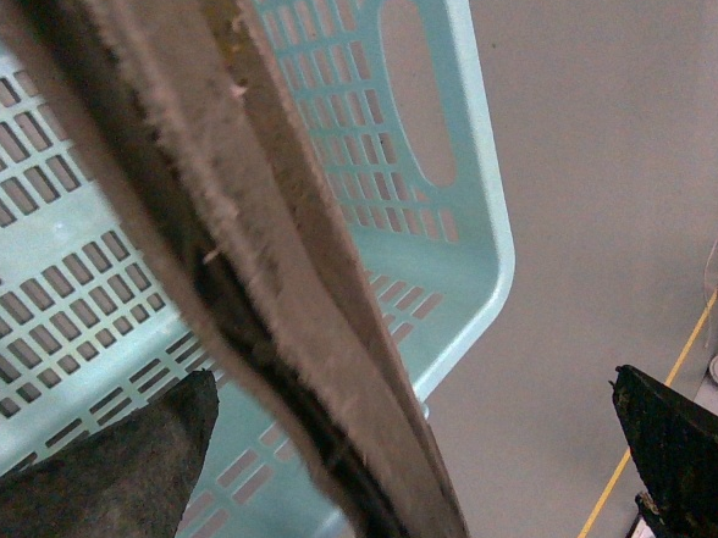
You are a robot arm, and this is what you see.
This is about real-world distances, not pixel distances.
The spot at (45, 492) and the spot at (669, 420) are 9 centimeters apart.
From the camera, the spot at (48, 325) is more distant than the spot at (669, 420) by 23 centimeters.
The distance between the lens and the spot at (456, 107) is 25 centimeters.
